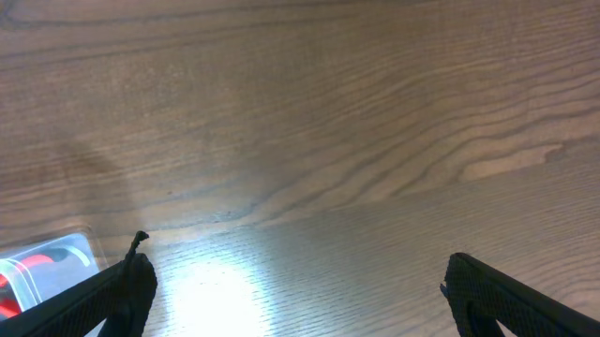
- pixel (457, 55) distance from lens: 12 inches
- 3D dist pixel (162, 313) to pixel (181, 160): 6 inches
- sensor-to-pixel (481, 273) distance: 3 inches
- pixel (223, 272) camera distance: 12 inches
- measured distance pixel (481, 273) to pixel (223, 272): 11 inches
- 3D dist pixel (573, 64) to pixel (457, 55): 5 inches
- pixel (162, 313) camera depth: 12 inches
